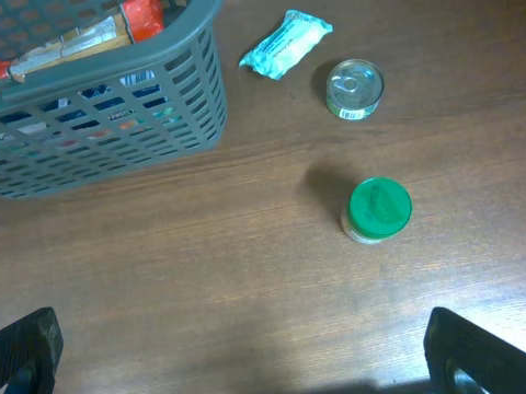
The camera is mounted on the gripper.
jaws-to-basket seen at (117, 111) translation: Left 0.11 metres, then up 0.01 metres, then forward 0.24 metres
TCP advance needed to reach the green-lidded jar seen at (377, 211): 0.27 metres
lateral correction for the green-lidded jar seen at (377, 211): Right
